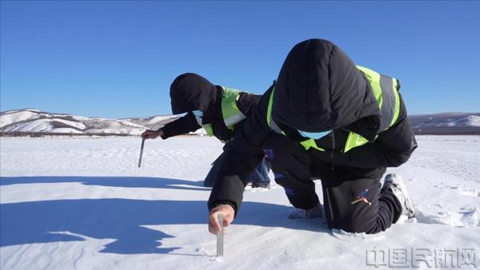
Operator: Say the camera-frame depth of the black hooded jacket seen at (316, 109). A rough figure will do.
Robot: ~1.4 m.
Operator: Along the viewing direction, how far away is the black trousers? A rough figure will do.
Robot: ~2.0 m.
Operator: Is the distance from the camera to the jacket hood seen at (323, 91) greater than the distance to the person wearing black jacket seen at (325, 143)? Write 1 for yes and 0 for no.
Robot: 0
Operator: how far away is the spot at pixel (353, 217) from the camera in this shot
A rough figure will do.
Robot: ~1.9 m.
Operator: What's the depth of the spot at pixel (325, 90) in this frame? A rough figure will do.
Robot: ~1.4 m.
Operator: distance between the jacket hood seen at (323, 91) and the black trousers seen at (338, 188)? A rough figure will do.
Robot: ~0.7 m.
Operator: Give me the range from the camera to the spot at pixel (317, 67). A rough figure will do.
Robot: ~1.4 m.
